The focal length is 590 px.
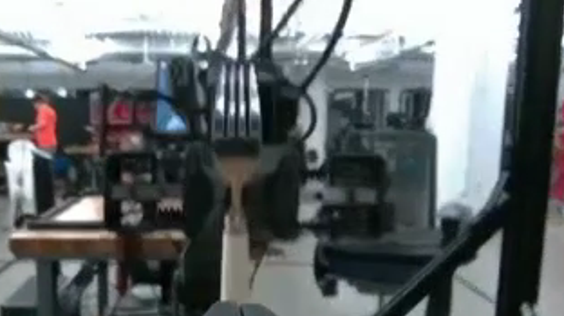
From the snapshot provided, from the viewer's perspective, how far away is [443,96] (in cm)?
495.0

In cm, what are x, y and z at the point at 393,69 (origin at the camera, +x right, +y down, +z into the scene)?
(92.3, -74.1, 535.6)

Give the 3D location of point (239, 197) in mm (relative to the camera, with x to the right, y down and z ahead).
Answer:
(-26, 24, 346)

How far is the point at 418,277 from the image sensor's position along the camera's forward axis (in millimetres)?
719

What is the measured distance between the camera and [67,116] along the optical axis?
4.91 metres

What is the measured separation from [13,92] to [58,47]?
0.57 metres

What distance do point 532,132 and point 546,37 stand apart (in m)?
0.10

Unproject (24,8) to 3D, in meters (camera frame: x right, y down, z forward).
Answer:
(-2.237, -1.312, 4.979)

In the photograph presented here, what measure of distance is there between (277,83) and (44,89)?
5138mm

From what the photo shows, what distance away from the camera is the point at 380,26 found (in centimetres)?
534.3

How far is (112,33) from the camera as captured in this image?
5.15 meters

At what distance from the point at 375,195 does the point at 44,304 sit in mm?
1666

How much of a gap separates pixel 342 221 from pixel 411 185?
113.47 inches

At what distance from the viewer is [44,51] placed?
197.94 inches

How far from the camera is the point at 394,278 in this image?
272.6 cm

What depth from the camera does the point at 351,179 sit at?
1.313ft

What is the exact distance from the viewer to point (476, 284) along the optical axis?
12.676 ft
